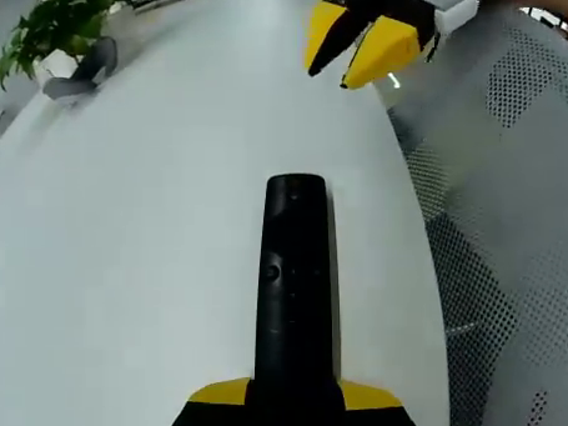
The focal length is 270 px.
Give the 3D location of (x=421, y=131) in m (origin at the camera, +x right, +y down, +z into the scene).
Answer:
(0.121, -0.077, 0.207)

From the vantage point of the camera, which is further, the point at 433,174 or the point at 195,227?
the point at 433,174

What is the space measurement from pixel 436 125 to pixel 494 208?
0.086 meters

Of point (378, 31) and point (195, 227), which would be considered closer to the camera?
point (378, 31)

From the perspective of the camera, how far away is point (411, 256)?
0.148m

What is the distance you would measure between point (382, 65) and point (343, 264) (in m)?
0.114

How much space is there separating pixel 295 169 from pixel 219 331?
123mm

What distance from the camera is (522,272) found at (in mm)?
128

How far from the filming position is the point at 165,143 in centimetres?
23.1

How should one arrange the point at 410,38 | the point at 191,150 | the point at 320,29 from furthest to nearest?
the point at 191,150
the point at 320,29
the point at 410,38

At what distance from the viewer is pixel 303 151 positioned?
20.3cm

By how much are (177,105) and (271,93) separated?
107mm

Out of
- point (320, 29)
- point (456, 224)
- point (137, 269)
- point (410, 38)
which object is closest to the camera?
point (410, 38)

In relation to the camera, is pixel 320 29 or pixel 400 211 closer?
pixel 320 29

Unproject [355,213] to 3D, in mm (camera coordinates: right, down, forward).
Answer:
(46, -1, 169)

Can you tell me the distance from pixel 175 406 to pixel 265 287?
90 mm

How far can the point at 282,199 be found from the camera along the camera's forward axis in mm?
158

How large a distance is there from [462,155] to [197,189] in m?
0.210

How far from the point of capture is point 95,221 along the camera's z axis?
18.9 cm

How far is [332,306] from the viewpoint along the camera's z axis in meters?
0.137

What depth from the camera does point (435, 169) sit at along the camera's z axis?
19.8 centimetres

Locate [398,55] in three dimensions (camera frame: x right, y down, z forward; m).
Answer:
(0.056, -0.083, 0.109)

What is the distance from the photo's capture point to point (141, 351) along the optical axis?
0.424 ft
